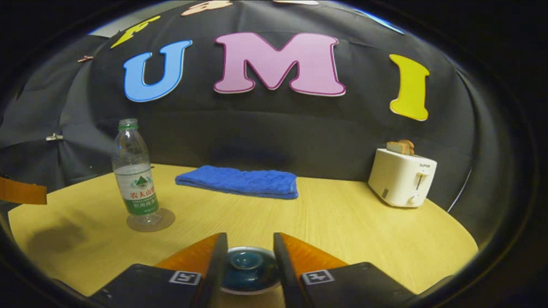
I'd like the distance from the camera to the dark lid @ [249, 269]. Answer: ~12.6 centimetres
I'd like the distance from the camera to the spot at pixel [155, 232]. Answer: ~20.9 centimetres
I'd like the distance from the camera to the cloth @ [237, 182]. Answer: ~44.3 centimetres
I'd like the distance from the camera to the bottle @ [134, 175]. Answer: ~19.4 centimetres
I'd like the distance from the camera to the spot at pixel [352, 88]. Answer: ~46.6 centimetres
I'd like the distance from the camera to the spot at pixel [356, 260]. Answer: ~19.0 centimetres
